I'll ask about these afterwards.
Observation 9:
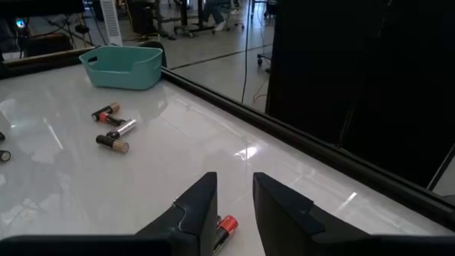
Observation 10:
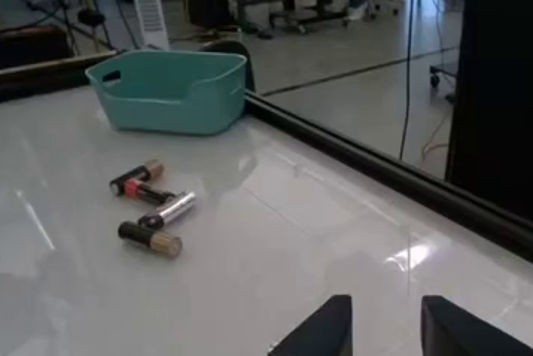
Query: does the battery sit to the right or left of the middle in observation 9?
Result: Left.
